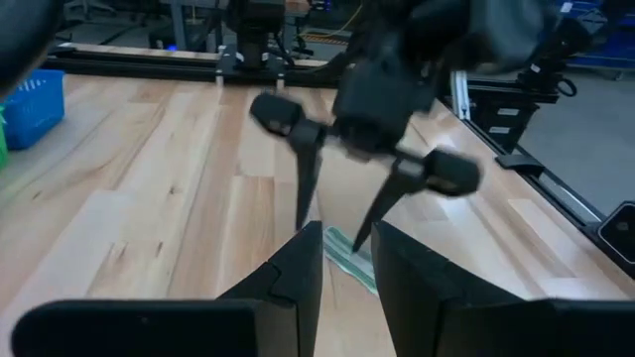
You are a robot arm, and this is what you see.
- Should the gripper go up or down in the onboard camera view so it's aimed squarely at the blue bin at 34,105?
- Up.
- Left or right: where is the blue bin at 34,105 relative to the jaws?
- Left.
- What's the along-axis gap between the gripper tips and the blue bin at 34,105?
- Approximately 25.7 cm.
